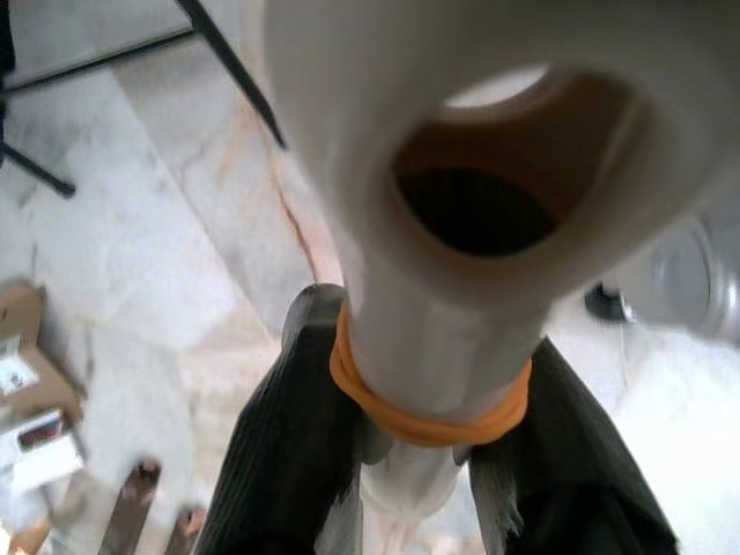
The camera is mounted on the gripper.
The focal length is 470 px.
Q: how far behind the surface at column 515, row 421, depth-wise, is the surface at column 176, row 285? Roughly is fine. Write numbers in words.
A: Seven hundred fifty-nine millimetres.
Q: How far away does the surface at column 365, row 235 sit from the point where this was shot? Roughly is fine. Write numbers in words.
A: Sixty-six millimetres.
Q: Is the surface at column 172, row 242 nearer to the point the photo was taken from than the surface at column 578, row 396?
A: No.
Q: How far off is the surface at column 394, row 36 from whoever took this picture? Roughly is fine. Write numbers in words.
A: Sixty-four millimetres.
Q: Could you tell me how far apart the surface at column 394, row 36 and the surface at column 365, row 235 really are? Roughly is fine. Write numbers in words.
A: Twenty-seven millimetres.
